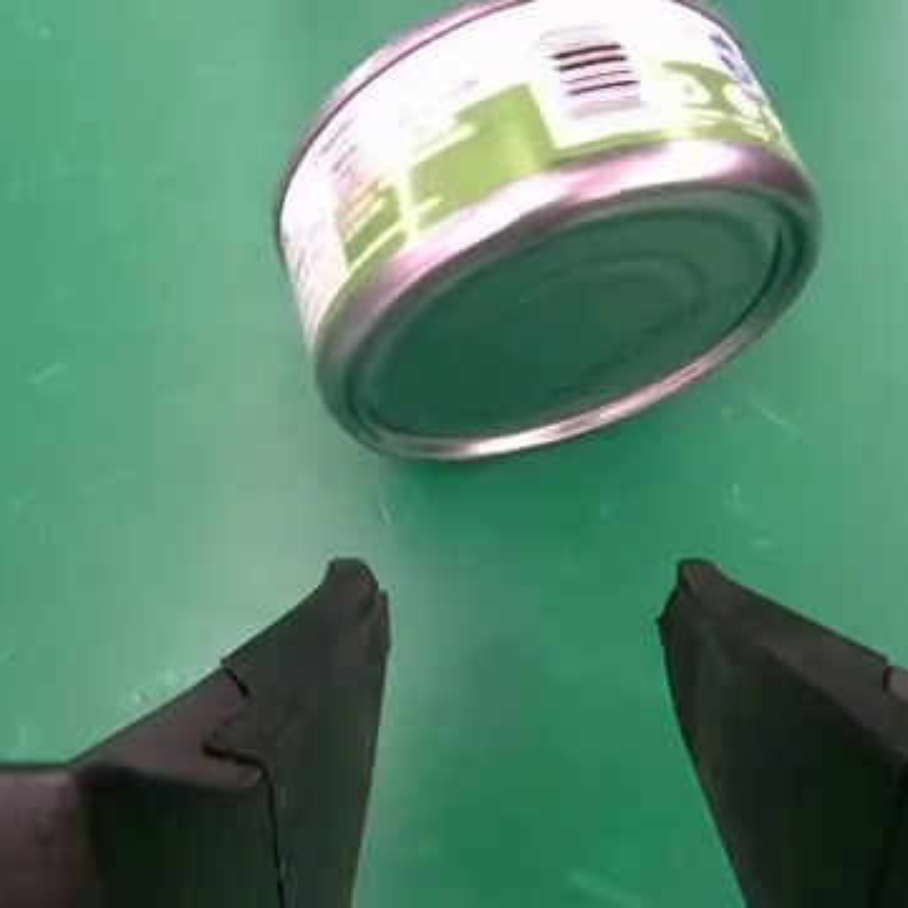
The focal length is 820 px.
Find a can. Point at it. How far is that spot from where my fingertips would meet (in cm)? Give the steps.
Where the fingertips would meet: at (522, 604), depth ≈ 11.0 cm
Can: at (548, 210), depth ≈ 10.1 cm
Forward = object depth − fingertip depth = 10.1 − 11.0 = -0.9 cm
Right of the fingertips ≈ 0.2 cm
Down from the fingertips ≈ -5.0 cm
Distance = √(forward² + right² + down²) = √((-0.9)² + 0.2² + (-5.0)²) = 5.1 cm
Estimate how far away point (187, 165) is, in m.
0.205
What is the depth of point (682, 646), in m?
0.097
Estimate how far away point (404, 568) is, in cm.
16.5
